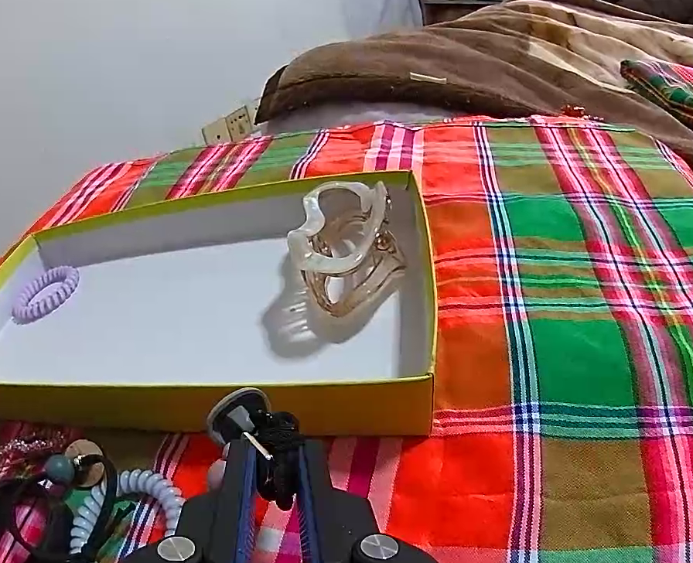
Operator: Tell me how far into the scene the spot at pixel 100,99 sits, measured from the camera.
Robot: 0.893 meters
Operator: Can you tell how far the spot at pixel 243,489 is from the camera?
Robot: 0.091 meters
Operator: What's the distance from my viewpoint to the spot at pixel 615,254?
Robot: 0.229 meters
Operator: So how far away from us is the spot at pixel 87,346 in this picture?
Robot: 0.231 meters
